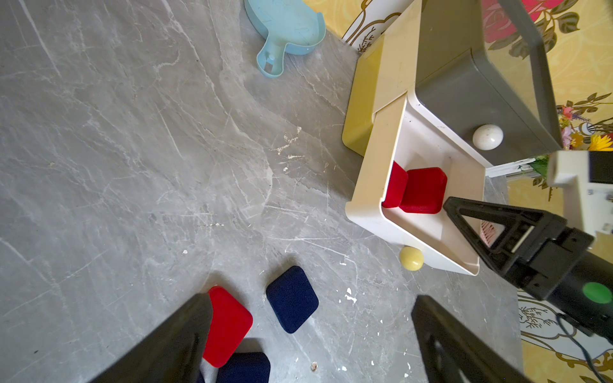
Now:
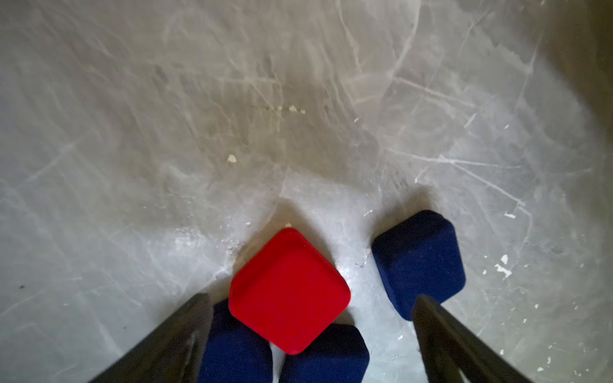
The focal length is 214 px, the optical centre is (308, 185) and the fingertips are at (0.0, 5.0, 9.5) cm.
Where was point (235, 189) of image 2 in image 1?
[185, 268]
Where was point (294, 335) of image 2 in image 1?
[220, 354]
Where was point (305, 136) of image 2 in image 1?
[224, 236]
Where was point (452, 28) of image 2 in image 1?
[288, 184]
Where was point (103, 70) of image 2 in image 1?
[126, 218]
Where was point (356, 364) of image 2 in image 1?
[261, 370]
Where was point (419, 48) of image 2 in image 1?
[274, 193]
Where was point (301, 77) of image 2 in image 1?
[221, 210]
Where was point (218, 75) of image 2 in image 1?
[181, 214]
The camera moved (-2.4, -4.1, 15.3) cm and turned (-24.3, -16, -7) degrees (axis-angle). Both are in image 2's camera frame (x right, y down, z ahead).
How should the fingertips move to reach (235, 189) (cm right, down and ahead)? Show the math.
In image 1: (185, 268)
Lens distortion: small, but non-square pixels can throw off triangulation
Estimated depth ≈ 12.3 cm
Right of the camera = (x - centre x) · depth / focal length = (235 - 308) · 12.3 / 214 = -4.2 cm
Down from the camera = (y - centre y) · depth / focal length = (189 - 185) · 12.3 / 214 = 0.2 cm
From the fingertips = (right, down, depth) - fingertips = (-4.2, 0.2, 12.3) - (0.0, 5.0, 9.5) = (-4.2, -4.8, 2.8) cm
Would closing now pinch that exact spot? no
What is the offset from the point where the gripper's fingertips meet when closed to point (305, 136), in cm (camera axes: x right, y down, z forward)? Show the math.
In image 1: (224, 236)
Lens distortion: small, but non-square pixels can throw off triangulation
Estimated depth ≈ 12.5 cm
Right of the camera ≈ -0.2 cm
Down from the camera ≈ -2.7 cm
From the fingertips = (right, down, depth) - fingertips = (-0.2, -2.7, 12.5) - (0.0, 5.0, 9.5) = (-0.2, -7.7, 3.0) cm
Would closing now pinch that exact spot? no
